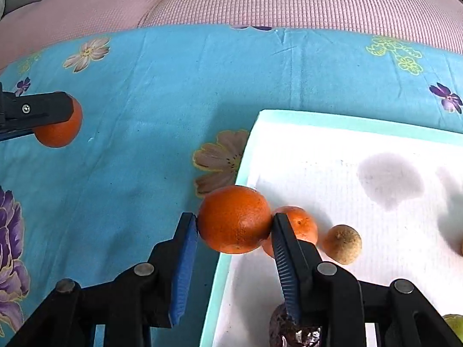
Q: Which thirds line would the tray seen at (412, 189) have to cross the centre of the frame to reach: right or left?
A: left
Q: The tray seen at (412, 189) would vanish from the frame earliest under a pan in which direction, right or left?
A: left
